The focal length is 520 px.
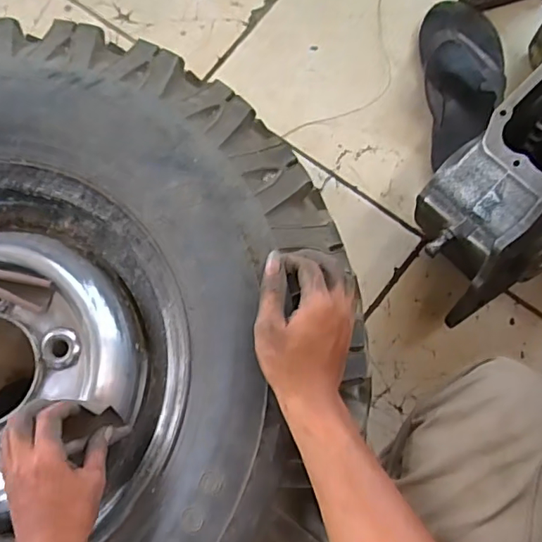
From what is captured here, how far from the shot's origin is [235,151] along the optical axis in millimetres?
536

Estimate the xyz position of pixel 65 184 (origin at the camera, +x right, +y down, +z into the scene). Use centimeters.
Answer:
(-22.0, -9.2, 56.6)

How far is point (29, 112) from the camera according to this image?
1.803 feet

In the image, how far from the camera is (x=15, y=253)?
0.554 metres

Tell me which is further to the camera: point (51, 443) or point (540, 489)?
point (51, 443)

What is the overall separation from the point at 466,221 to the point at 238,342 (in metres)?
0.290

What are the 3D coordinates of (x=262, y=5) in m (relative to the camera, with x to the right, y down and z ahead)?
(-0.013, -0.381, 0.802)

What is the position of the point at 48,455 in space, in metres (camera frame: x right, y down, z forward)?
(-0.188, 0.156, 0.424)

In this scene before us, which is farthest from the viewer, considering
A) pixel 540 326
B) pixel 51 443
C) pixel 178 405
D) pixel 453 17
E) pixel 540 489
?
pixel 453 17

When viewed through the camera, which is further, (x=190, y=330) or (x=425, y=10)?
(x=425, y=10)

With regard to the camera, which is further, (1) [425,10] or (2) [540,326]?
(1) [425,10]

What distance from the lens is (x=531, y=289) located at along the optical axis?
697mm

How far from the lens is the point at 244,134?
1.845ft

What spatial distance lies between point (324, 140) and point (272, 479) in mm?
483

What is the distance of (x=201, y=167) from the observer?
0.526 meters

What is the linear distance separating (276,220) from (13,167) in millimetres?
293

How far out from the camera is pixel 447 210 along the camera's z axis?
0.594 meters

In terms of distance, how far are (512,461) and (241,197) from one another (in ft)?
1.076

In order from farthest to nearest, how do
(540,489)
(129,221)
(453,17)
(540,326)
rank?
(453,17), (540,326), (129,221), (540,489)

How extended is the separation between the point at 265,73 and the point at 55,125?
1.120 feet

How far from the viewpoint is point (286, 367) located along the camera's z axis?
0.416 meters

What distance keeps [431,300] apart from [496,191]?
0.579ft

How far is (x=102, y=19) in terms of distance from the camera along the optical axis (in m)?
0.808
